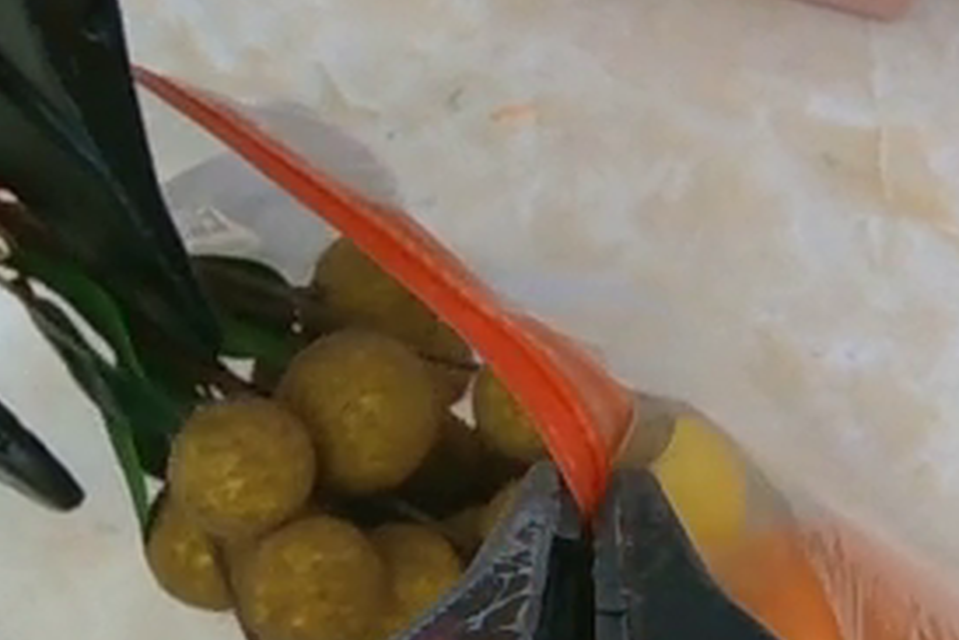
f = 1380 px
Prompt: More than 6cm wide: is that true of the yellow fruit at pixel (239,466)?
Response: No

